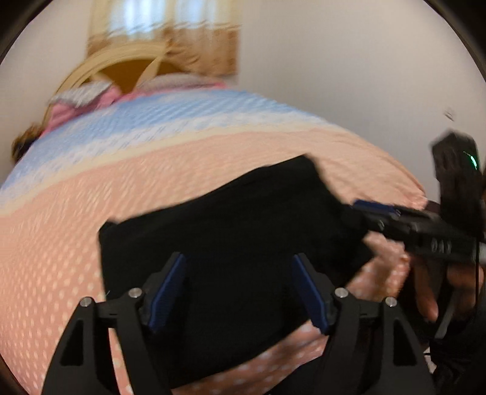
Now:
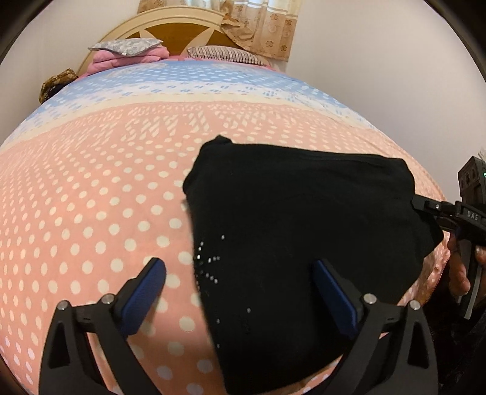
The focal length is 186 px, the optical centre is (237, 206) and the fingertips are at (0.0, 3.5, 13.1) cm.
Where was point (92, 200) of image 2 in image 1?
[61, 271]
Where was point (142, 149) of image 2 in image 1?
[87, 222]
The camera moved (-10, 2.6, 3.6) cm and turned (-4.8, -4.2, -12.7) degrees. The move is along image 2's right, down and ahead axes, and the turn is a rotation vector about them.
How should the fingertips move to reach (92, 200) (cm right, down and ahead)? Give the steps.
Match in image 1: (61, 271)
Lens distortion: too large to triangulate
Depth by eye ≈ 13.6 cm
Right of the camera ≈ -13.7 cm
Down from the camera ≈ -0.6 cm
Offset = (right, down, depth) - fingertips = (-13.7, -0.6, 13.6) - (0.0, 3.5, 13.1) = (-13.7, -4.1, 0.5) cm
Between the fingers? no
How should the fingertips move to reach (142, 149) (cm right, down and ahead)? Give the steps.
Match in image 1: (87, 222)
Lens distortion: too large to triangulate
Depth by eye ≈ 19.8 cm
Right of the camera ≈ -11.6 cm
Down from the camera ≈ -7.0 cm
Offset = (right, down, depth) - fingertips = (-11.6, -7.0, 19.8) - (0.0, 3.5, 13.1) = (-11.6, -10.5, 6.7) cm
Between the fingers? no
